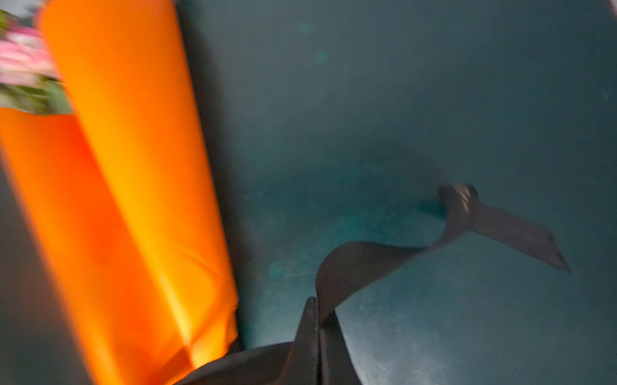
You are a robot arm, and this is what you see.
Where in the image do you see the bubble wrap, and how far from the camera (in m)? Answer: I don't see the bubble wrap anywhere in the frame.
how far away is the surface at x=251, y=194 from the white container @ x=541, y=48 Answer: I can't answer that: there isn't a white container in the photo.
From where this photo was taken, how far away is the wrap @ x=133, y=167? Answer: Roughly 0.169 m.
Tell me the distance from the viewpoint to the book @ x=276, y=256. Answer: I don't see a book.
